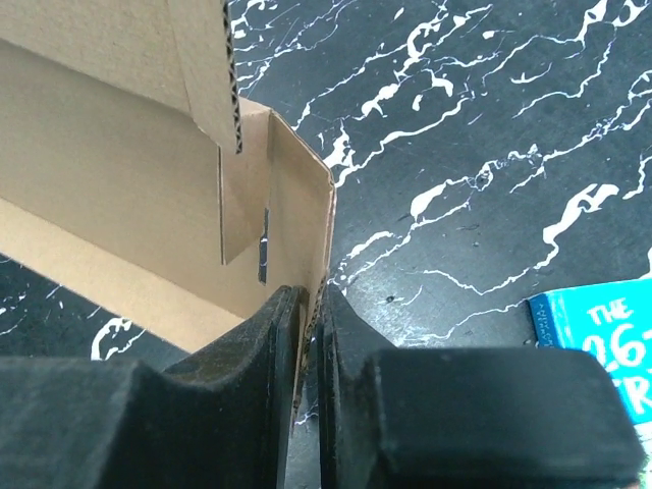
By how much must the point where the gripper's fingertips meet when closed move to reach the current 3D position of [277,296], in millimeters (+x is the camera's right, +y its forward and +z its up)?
(-8, -22, 1)

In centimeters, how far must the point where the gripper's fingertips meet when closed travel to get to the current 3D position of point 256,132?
6.0

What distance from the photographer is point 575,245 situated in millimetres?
216

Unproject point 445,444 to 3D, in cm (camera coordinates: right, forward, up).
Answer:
(0.9, 3.0, -1.5)

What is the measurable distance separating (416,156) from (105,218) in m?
0.18

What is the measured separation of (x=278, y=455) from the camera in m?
0.09

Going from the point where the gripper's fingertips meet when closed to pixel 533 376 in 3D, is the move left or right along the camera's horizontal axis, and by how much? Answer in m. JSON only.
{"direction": "right", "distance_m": 0.025}

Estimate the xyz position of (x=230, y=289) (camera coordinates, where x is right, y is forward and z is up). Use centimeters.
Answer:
(-5.0, 21.0, -2.2)

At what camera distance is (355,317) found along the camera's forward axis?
106 mm

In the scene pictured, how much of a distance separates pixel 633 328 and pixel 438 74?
175 millimetres

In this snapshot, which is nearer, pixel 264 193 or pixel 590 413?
pixel 590 413

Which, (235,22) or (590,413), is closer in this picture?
(590,413)

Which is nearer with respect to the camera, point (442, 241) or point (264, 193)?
point (264, 193)

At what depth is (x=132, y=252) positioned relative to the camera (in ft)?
0.73

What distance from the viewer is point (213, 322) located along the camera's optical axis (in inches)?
8.60

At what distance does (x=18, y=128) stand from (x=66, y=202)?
0.04 m

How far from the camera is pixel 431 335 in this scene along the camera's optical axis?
0.21 metres

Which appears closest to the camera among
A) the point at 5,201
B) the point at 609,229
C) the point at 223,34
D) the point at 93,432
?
the point at 93,432

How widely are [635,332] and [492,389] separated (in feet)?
0.65

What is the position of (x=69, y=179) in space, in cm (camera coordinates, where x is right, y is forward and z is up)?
(-13.1, 20.2, 3.5)

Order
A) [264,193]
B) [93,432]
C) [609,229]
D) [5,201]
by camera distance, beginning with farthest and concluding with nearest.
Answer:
[5,201]
[609,229]
[264,193]
[93,432]

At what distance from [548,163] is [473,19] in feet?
0.36

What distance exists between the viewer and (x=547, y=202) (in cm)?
22.3

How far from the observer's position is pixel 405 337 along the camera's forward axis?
8.27 inches

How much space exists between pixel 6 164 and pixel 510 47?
305mm

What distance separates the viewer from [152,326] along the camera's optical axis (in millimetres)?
221

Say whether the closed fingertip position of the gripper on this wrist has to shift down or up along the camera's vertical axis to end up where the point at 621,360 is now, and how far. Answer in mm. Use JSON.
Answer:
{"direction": "down", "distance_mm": 33}
